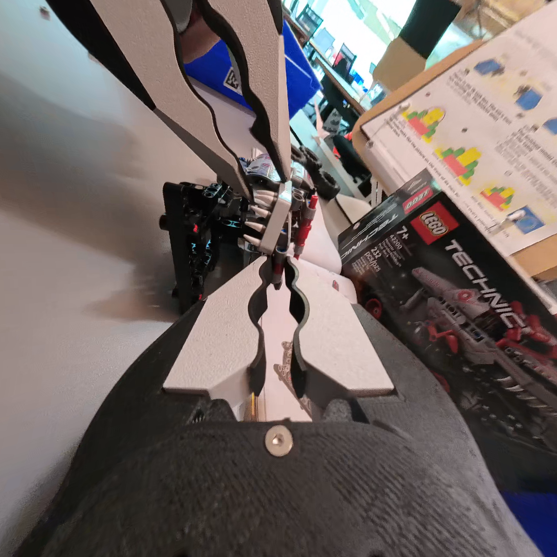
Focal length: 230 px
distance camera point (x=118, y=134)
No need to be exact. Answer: About 21 cm.
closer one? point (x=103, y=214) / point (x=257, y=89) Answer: That's point (x=257, y=89).
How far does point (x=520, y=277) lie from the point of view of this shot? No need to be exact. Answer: Maybe 19 cm.
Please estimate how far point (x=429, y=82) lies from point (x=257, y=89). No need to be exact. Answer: About 41 cm.
